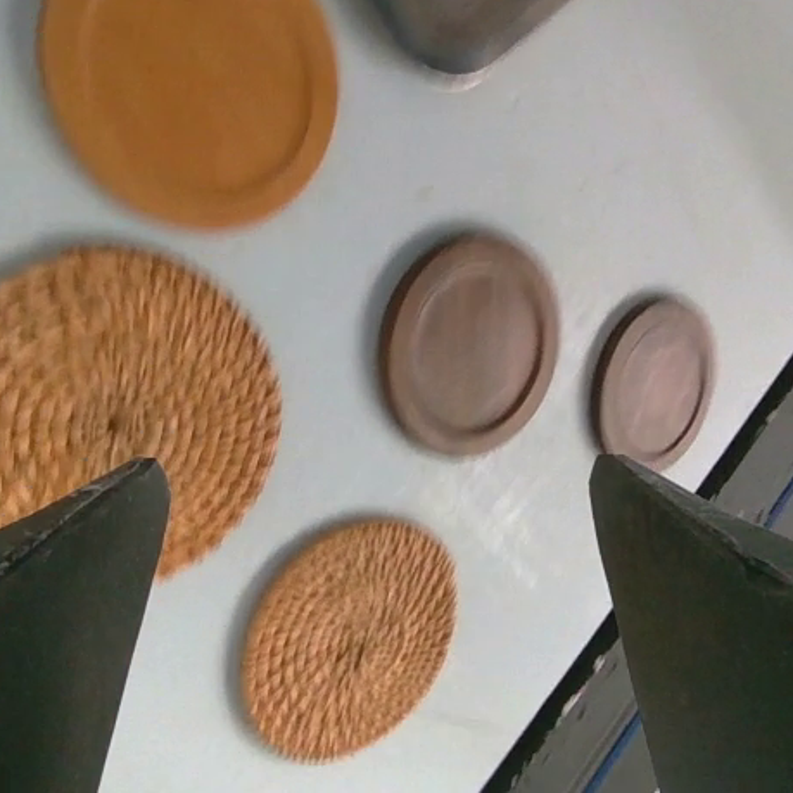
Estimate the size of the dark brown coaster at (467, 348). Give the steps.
Physical size ≈ 8.7 cm
Edge pixels: (448, 454), (491, 235)
Size in pixels = √((491 − 448)² + (454 − 235)²) = 223 px
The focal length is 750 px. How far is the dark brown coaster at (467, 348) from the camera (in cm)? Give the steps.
Depth = focal length × physical size / size in pixels = 750 × 8.7 / 223 = 29.3 cm
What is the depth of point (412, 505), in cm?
29.9
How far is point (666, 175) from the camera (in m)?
0.347
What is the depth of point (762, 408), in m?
0.437
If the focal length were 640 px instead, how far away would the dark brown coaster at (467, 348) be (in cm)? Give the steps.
Depth = focal length × physical size / size in pixels = 640 × 8.7 / 223 = 25.0 cm
